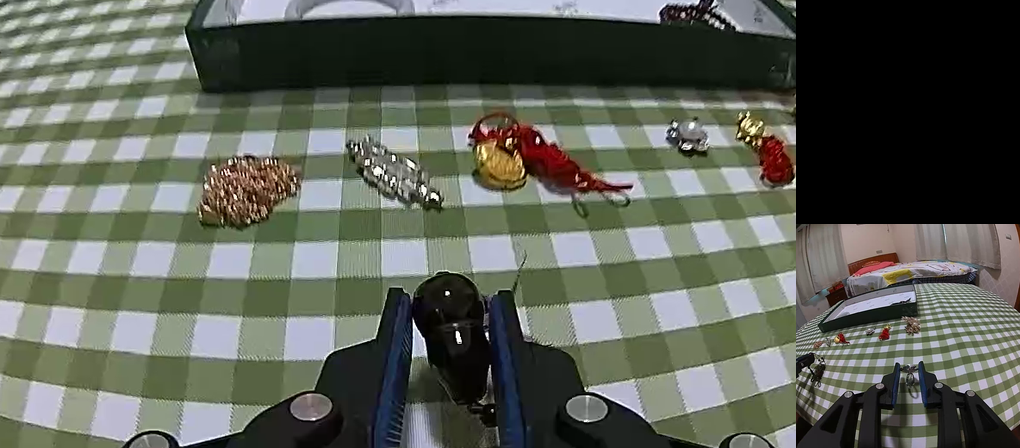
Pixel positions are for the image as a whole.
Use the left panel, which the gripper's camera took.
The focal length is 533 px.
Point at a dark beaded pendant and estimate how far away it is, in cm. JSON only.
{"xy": [454, 336], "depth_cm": 11.4}
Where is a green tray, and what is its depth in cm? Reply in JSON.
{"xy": [504, 57], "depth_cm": 23.1}
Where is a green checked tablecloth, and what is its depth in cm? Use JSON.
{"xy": [19, 310], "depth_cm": 13.5}
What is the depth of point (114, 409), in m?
0.120
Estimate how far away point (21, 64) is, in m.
0.238
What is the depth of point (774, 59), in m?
0.248
